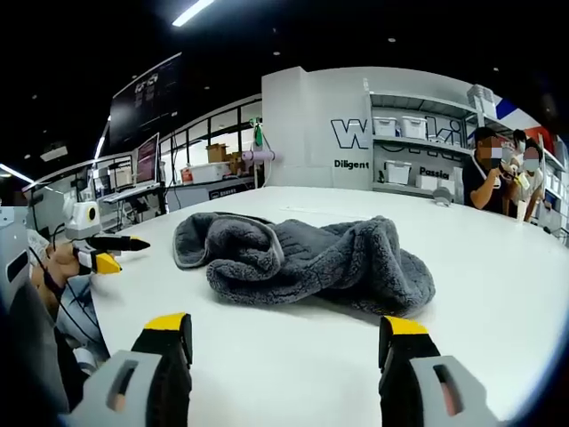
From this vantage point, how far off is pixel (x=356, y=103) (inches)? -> Roughly 96.0 inches.
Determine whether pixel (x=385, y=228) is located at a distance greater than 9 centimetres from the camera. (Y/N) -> Y.
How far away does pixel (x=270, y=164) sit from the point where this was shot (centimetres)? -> Roughly 317.9 centimetres.
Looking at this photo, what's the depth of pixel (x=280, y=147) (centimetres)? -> Roughly 307.2 centimetres.
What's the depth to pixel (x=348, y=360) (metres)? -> Roughly 0.120 metres.
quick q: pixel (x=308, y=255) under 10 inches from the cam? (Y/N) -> Y.
